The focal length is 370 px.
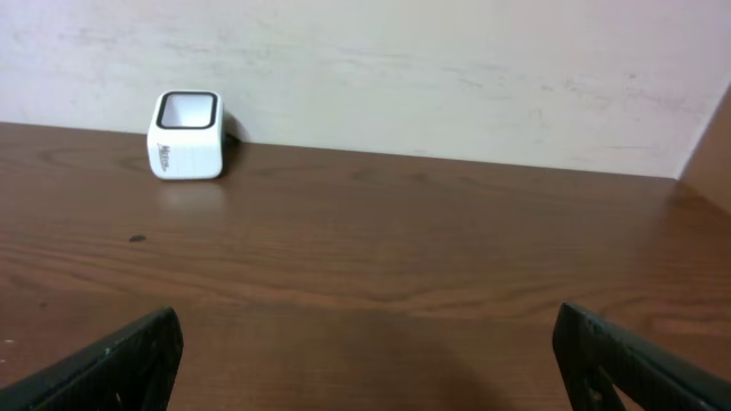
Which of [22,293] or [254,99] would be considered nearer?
[22,293]

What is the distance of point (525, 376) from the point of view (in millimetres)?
268

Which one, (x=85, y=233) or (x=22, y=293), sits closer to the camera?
(x=22, y=293)

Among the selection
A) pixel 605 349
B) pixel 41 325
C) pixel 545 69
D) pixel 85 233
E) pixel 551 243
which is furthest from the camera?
pixel 545 69

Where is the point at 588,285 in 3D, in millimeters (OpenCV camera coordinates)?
(220, 80, 358)

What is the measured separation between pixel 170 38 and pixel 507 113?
1.667 ft

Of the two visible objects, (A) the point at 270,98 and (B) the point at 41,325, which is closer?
(B) the point at 41,325

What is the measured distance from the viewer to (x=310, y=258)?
363 mm

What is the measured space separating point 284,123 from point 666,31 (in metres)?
0.555

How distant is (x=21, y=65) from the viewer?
1.814 feet

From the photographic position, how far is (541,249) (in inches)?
15.93

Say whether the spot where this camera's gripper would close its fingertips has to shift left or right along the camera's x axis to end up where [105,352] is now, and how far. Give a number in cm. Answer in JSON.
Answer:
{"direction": "left", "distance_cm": 5.0}

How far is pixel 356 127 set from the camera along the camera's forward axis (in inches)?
23.04

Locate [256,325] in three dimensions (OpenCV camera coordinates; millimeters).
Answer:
(-83, 95, 289)

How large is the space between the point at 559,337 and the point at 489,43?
20.15 inches

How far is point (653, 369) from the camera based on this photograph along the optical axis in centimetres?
6.3

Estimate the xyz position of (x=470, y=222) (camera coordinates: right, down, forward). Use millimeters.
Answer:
(128, 22, 442)

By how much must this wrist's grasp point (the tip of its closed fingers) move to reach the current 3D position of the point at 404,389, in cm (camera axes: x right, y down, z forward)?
(2.9, 9.2, 15.7)

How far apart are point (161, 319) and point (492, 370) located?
25.1cm

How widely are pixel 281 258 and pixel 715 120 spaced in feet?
2.180

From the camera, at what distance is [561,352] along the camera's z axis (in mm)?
92

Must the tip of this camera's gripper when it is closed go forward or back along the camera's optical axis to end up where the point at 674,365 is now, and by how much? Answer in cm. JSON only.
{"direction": "back", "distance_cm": 3.2}

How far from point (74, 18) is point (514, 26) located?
2.016 feet

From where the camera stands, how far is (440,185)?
0.515 metres

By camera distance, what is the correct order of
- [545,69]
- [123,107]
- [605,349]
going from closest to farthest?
[605,349] → [545,69] → [123,107]

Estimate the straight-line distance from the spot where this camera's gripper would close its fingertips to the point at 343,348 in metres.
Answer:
0.197

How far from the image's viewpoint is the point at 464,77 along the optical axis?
0.540 meters
